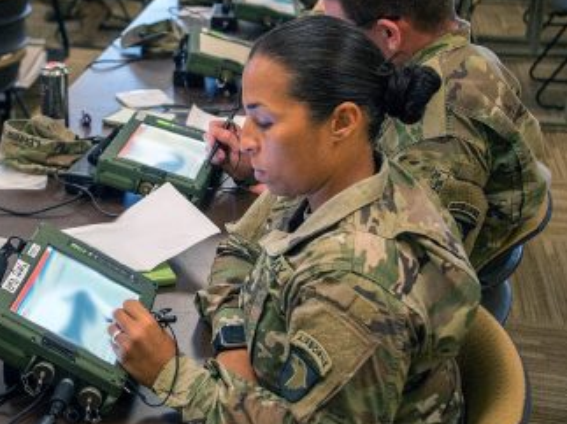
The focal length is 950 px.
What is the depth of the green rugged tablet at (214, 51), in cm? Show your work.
Edges: (187, 45), (245, 63)
Physical span ≈ 16.4 cm
Span in pixels = √((245 - 187)² + (63 - 45)²) = 61 px
Depth = focal length × physical span / span in pixels = 950 × 16.4 / 61 = 255.4 cm
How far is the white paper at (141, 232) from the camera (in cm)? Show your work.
Edges: (64, 232), (219, 229)
Physical span ≈ 28.6 cm
Span in pixels = √((219 - 64)² + (232 - 229)²) = 155 px
Depth = focal length × physical span / span in pixels = 950 × 28.6 / 155 = 175.3 cm
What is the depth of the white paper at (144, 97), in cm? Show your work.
Edges: (116, 100), (171, 97)
Physical span ≈ 14.3 cm
Span in pixels = √((171 - 116)² + (100 - 97)²) = 55 px
Depth = focal length × physical span / span in pixels = 950 × 14.3 / 55 = 247.0 cm
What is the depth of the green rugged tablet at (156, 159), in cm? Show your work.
Edges: (100, 152), (219, 175)
Physical span ≈ 24.8 cm
Span in pixels = √((219 - 100)² + (175 - 152)²) = 121 px
Depth = focal length × physical span / span in pixels = 950 × 24.8 / 121 = 194.7 cm
